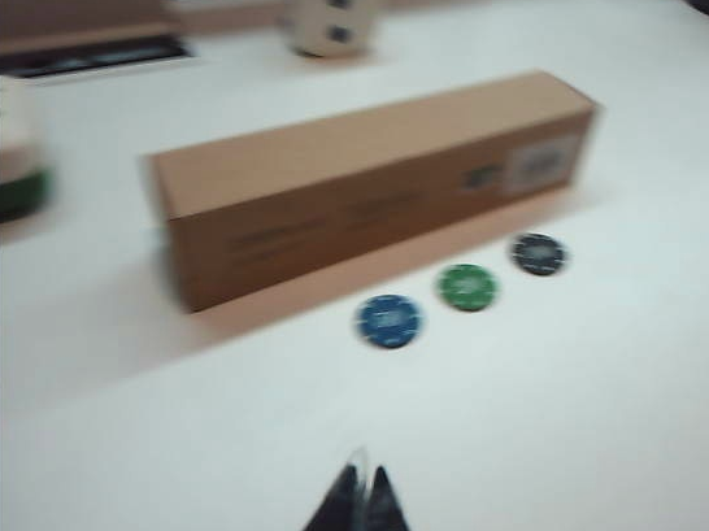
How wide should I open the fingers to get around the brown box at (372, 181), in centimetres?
8.7 centimetres wide.
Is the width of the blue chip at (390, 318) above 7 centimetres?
no
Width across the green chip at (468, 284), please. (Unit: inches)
Around 1.5 inches across.
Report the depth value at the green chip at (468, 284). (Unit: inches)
Looks like 14.5 inches.
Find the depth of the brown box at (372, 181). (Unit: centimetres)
I'd estimate 34.5 centimetres.
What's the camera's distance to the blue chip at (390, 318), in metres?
That's 0.342 metres.
